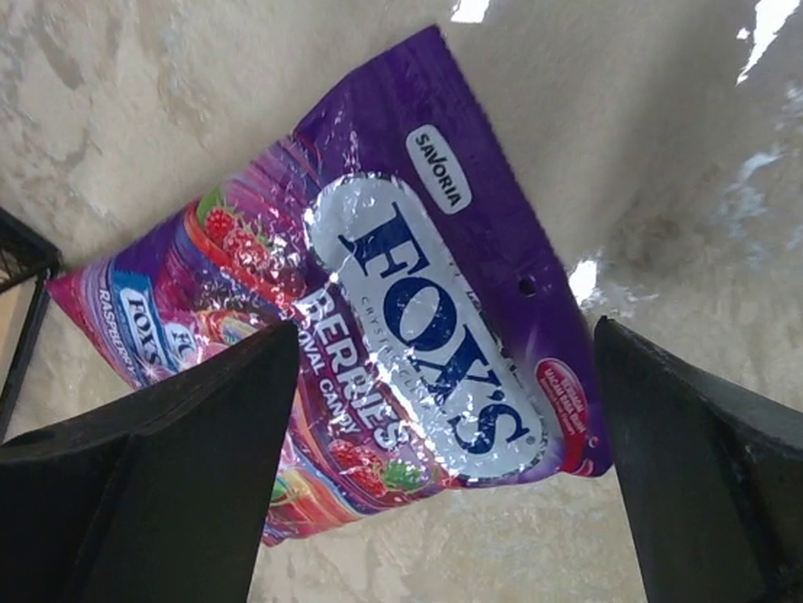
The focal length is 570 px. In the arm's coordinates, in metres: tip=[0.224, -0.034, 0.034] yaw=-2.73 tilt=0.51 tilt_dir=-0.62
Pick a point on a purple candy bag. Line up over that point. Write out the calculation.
Purple candy bag: pixel (381, 229)
Going straight down, the gripper lands at: (445, 329)
Gap right in the image ~ -0.018 m
Gap up in the image ~ 0.025 m
Image right, in the arm's axes = (cos(yaw), sin(yaw)) = (cos(-2.73), sin(-2.73)) = (-0.916, -0.400)
Image up, in the arm's axes = (-sin(yaw), cos(yaw)) = (0.400, -0.916)
Move = gap right * image right + gap up * image up = -0.018 * (-0.916, -0.400) + 0.025 * (0.400, -0.916) = (0.026, -0.016) m
New position = tip + move = (0.224, -0.034) + (0.026, -0.016) = (0.250, -0.050) m
Distance to move = sqrt(0.026**2 + (-0.016)**2) = 0.031 m
Lined up before the move (within 0.02 m)? 0.031 >= 0.02, so no
